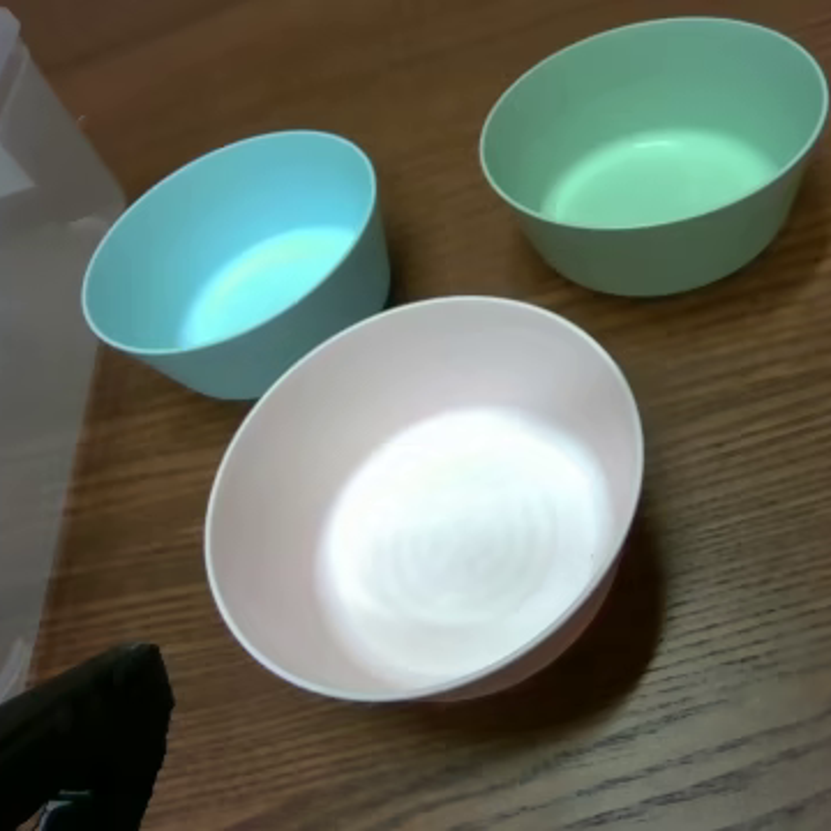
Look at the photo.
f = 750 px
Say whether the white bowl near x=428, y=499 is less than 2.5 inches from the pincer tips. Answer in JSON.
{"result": false}
